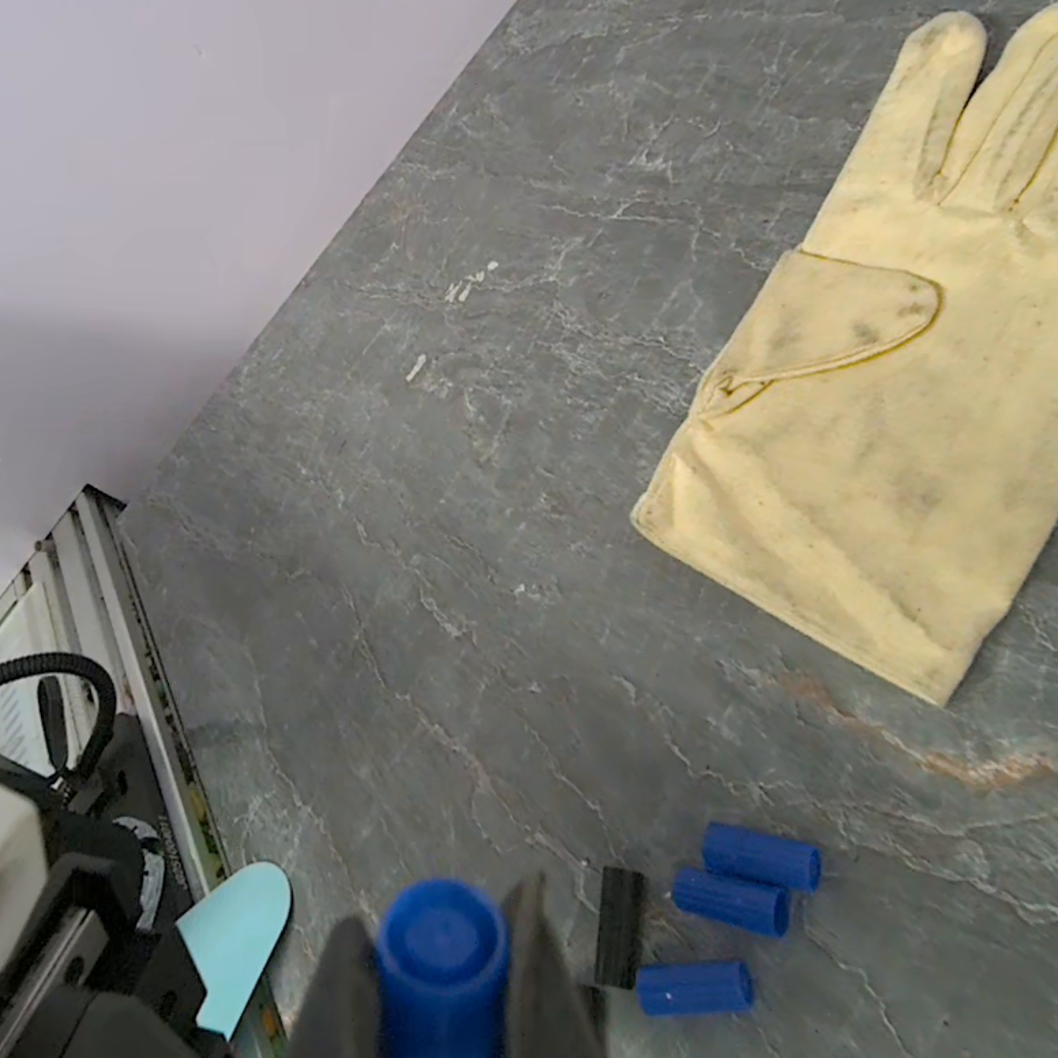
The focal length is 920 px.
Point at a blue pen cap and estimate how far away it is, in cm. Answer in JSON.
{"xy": [749, 905], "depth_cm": 28.3}
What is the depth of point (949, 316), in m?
0.331
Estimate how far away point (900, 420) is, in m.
0.325
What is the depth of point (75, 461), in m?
0.693
